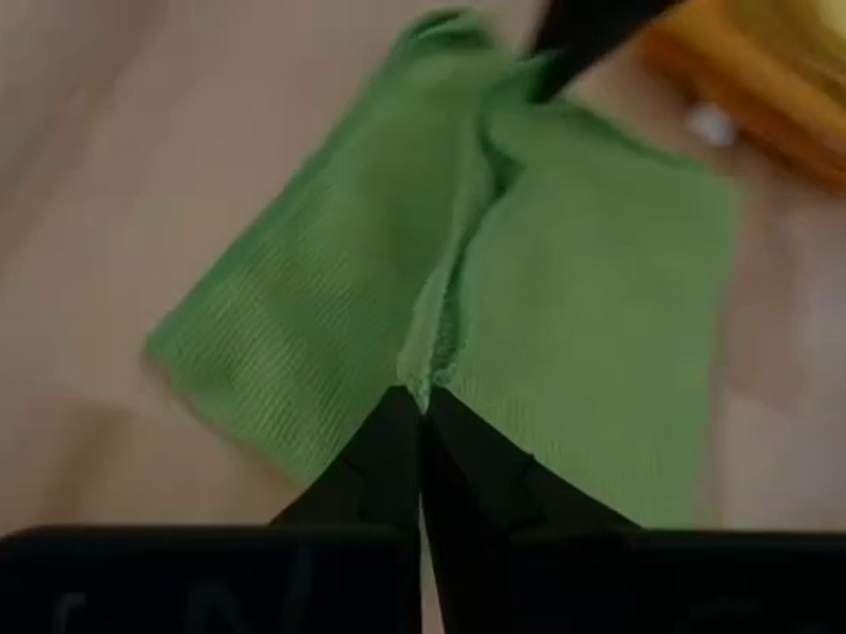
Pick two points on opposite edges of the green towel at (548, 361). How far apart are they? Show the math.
Physical size ≈ 17.5 cm
Edge pixels: (295, 177), (696, 470)
Size in the image = √((696 − 295)² + (470 − 177)²) = 497 px
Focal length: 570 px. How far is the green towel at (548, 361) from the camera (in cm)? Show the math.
Distance = focal length × physical size / size in the image = 570 × 17.5 / 497 = 20.1 cm
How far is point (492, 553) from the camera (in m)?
0.063
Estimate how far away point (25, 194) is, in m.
0.154
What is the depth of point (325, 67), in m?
0.203
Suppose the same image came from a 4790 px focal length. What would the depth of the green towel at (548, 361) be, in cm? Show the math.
Distance = focal length × physical size / size in the image = 4790 × 17.5 / 497 = 168.7 cm
